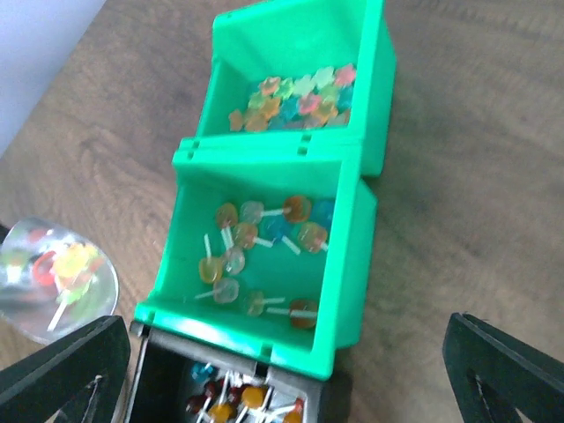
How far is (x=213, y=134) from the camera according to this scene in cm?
31.0

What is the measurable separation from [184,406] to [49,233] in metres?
0.17

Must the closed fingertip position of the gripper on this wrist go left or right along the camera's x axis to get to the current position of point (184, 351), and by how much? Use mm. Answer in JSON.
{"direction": "left", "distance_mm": 58}

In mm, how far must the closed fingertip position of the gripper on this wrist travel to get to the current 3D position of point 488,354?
49

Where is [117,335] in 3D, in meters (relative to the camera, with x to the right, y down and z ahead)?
(-0.043, 0.033, 0.090)

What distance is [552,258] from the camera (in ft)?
0.64

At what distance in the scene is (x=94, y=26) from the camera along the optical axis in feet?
1.88

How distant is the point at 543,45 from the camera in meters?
0.23

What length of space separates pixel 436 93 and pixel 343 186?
13.3 cm

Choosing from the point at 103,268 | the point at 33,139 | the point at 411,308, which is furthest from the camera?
the point at 33,139

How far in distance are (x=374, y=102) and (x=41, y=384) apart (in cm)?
22.4

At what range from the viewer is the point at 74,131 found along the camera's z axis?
0.51 metres

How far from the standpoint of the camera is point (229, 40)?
0.29 meters

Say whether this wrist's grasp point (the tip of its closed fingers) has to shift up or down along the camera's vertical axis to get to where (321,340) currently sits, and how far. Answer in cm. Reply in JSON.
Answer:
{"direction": "down", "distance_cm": 2.8}

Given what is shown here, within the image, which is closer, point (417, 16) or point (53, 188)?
point (417, 16)

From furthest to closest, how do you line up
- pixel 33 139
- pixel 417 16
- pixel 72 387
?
1. pixel 33 139
2. pixel 417 16
3. pixel 72 387

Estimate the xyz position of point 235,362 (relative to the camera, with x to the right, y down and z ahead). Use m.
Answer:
(-0.024, 0.081, 0.184)

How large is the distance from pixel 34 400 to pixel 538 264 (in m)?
0.24

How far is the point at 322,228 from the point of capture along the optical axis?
25.9 cm

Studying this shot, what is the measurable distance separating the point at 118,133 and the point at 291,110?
26.2 centimetres

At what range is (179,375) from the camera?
28.6 centimetres

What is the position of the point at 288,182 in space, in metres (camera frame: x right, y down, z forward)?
(0.006, -0.020, 0.246)

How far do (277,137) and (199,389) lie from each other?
21.1 centimetres

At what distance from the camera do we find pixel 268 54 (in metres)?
0.30

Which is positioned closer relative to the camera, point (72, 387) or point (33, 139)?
point (72, 387)

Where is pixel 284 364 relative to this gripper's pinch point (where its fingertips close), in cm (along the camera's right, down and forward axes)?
(0.0, 4.2, 7.6)

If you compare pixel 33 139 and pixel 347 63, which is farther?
pixel 33 139
